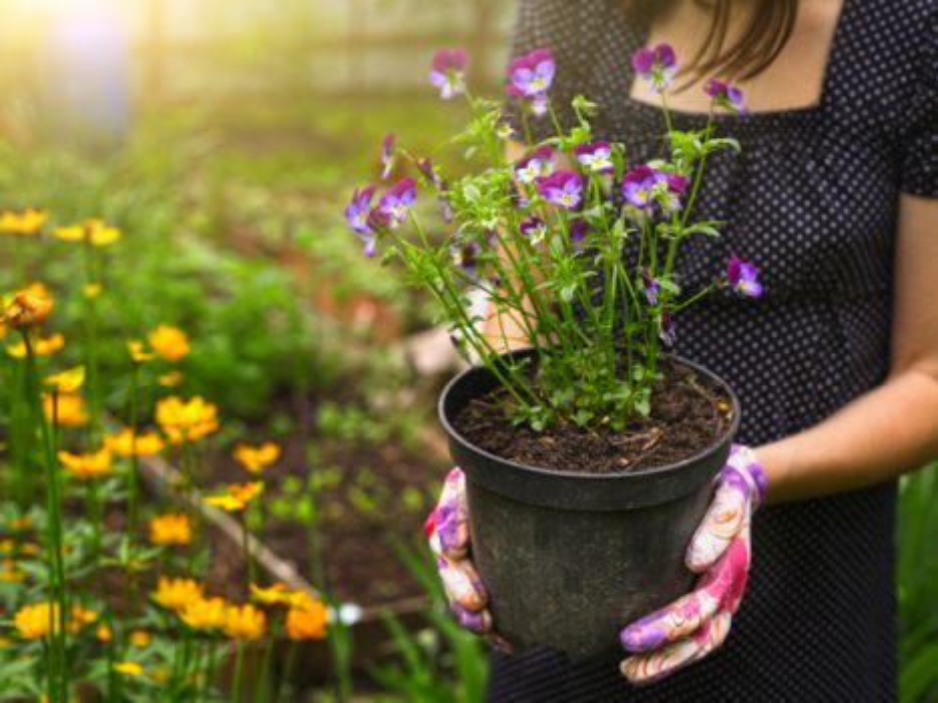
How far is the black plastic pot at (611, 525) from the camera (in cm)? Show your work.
Endpoints: (437, 412), (738, 412)
Physical span ≈ 26.4 cm
Apparent span = 738 − 437 = 301 px
Focal length ≈ 1230 px
Depth = focal length × physical span ÷ apparent span = 1230 × 26.4 ÷ 301 = 107.9 cm
